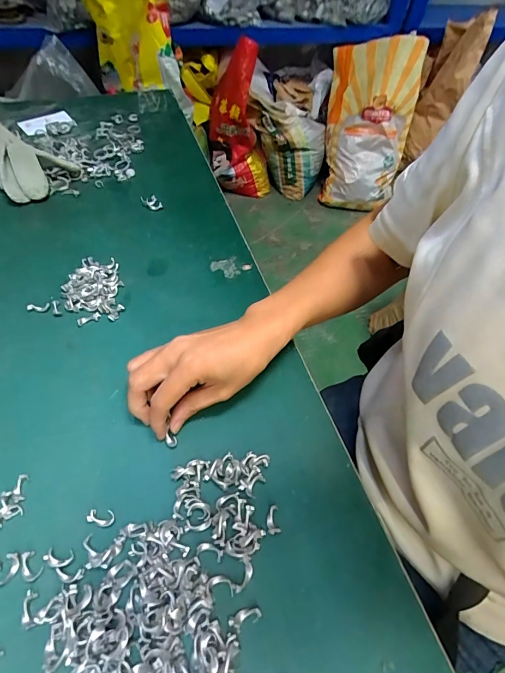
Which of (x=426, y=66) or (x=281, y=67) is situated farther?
(x=281, y=67)

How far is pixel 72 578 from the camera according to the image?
0.820 ft

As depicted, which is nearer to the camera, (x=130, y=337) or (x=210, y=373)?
(x=210, y=373)

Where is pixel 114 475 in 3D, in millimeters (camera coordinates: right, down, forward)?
(-107, 108, 292)

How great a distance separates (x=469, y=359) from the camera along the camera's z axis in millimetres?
223

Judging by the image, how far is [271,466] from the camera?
0.303m

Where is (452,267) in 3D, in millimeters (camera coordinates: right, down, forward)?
(127, -44, 239)

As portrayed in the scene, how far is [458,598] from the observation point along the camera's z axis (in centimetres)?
31.5

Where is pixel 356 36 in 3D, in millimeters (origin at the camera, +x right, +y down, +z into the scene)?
(428, -1231, 1544)

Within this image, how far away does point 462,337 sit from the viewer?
226 mm

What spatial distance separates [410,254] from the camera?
0.321 metres

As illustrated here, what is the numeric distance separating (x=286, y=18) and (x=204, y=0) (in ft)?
1.162

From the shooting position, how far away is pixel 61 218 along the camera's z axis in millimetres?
465

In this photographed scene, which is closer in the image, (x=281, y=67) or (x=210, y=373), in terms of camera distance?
(x=210, y=373)

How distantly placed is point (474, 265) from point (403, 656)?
0.250 m

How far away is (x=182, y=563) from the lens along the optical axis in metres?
0.259

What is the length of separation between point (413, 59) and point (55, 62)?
4.189ft

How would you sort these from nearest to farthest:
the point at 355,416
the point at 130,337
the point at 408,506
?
1. the point at 408,506
2. the point at 130,337
3. the point at 355,416

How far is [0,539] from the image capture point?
0.855 feet

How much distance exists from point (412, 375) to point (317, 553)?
0.145 metres

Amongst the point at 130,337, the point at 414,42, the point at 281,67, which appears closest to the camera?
the point at 130,337

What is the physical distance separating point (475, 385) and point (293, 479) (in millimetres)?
151

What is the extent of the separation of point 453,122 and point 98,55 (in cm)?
143.7
